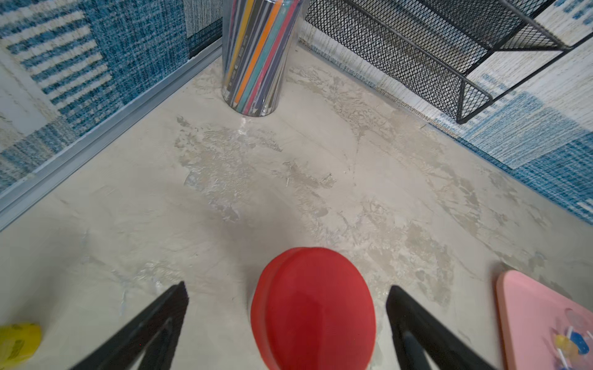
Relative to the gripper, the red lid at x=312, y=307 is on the right.
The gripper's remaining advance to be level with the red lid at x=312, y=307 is 6 mm.
